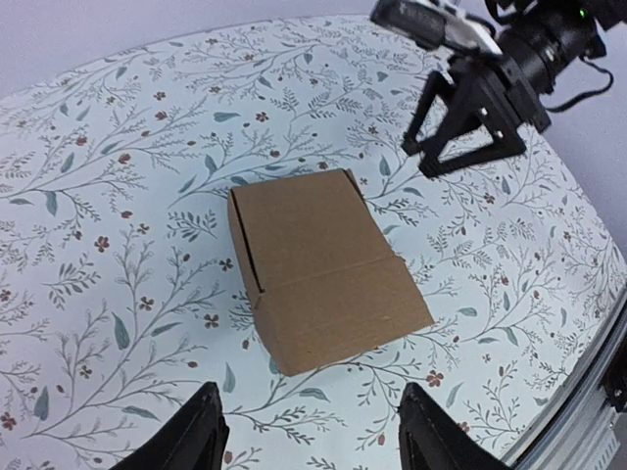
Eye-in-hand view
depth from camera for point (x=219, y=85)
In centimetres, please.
40.8 centimeters
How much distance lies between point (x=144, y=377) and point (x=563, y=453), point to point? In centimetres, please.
47.0 centimeters
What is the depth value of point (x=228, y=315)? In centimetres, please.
28.1 centimeters
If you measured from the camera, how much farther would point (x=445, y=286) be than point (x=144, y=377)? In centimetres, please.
9.2 centimeters
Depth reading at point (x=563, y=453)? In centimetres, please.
25.8 centimeters
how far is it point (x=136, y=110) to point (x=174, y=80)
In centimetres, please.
7.1 centimeters
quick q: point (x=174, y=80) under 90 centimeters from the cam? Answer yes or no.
yes
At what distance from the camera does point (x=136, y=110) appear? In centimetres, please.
36.7 centimeters
